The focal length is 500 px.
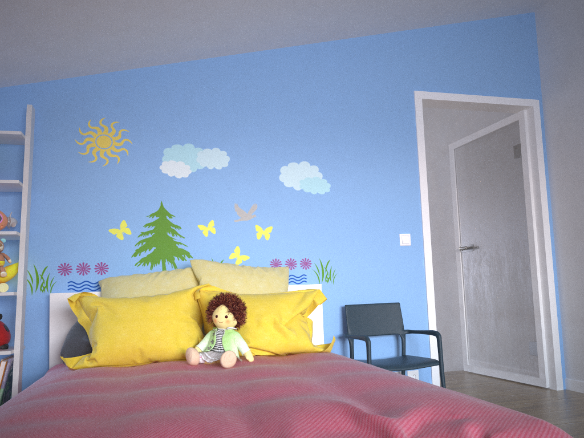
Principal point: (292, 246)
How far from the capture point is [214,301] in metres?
2.24

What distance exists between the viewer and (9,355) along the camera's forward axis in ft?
8.94

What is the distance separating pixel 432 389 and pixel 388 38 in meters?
2.76

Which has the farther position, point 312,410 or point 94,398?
point 94,398

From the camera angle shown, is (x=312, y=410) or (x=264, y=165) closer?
(x=312, y=410)

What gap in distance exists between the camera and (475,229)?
4.36 m

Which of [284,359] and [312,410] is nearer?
[312,410]

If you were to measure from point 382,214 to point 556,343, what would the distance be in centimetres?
159

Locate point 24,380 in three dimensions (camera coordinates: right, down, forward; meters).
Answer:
(-1.45, 0.72, 2.73)

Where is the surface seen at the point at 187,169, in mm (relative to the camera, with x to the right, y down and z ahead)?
(-635, -468, 3066)

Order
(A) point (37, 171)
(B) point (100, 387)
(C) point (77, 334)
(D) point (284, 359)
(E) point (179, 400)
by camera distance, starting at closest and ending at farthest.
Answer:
(E) point (179, 400)
(B) point (100, 387)
(D) point (284, 359)
(C) point (77, 334)
(A) point (37, 171)

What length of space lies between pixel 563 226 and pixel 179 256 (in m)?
2.69

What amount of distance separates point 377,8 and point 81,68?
1795 millimetres

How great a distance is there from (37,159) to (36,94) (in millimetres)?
376

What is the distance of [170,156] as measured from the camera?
10.0 feet

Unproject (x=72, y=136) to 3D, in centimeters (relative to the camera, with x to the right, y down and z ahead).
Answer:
(-127, -64, 291)

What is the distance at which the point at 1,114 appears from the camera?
9.28ft

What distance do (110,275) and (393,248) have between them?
179cm

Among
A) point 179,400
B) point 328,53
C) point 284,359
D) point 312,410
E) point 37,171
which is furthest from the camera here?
point 328,53

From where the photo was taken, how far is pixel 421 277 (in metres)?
3.40

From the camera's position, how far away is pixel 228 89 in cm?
318

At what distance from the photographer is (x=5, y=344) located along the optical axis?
252cm

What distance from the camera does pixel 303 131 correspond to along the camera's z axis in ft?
10.8
